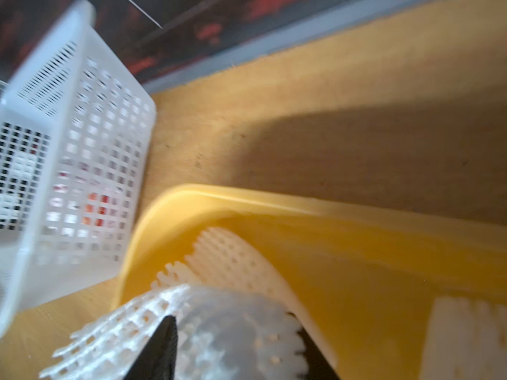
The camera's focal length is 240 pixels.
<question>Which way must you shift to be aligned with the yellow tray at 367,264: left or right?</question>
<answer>right</answer>
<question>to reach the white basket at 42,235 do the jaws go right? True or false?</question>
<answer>False.</answer>
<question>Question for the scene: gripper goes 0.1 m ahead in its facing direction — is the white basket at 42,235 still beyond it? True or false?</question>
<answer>False.</answer>
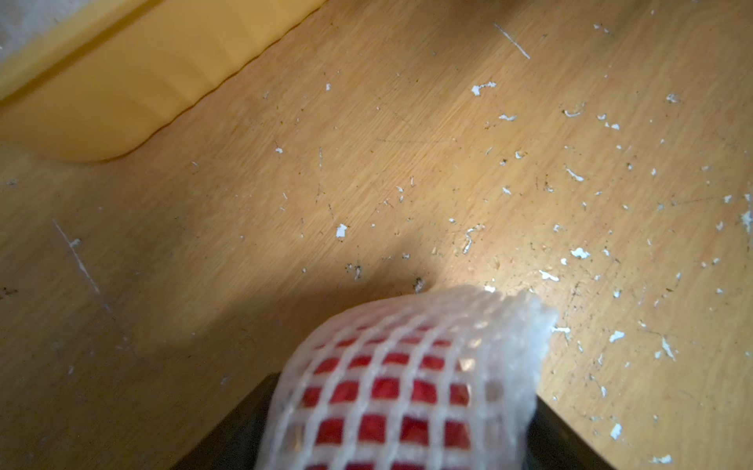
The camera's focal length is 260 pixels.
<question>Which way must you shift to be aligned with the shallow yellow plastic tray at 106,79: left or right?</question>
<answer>left</answer>
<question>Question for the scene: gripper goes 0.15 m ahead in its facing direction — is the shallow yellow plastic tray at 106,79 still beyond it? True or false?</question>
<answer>False.</answer>
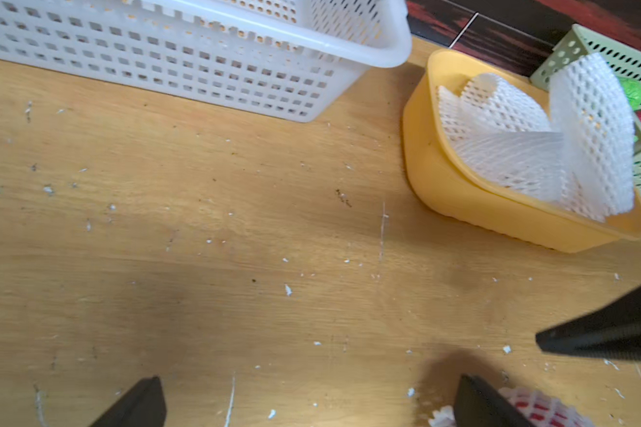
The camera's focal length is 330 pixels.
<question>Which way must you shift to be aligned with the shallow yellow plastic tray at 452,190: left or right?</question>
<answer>right</answer>
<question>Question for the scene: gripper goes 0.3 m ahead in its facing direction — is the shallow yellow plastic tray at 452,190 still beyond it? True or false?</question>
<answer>False.</answer>
